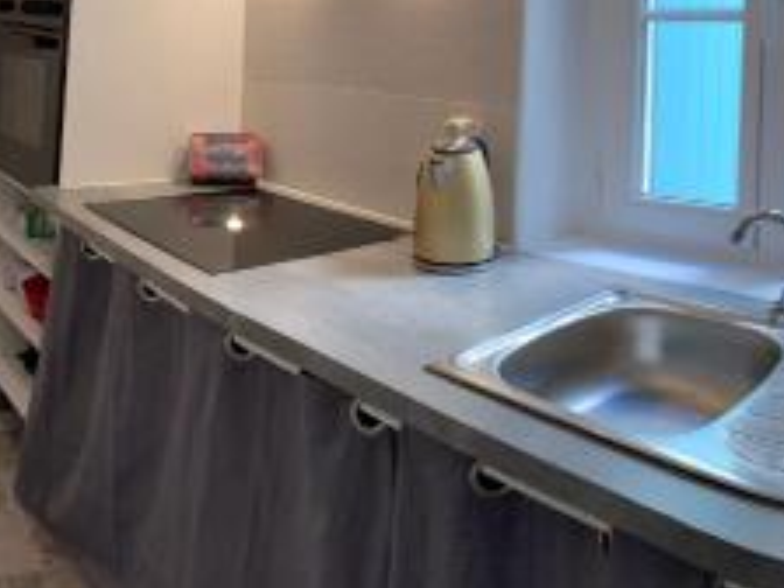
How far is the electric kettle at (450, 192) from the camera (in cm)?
187.2
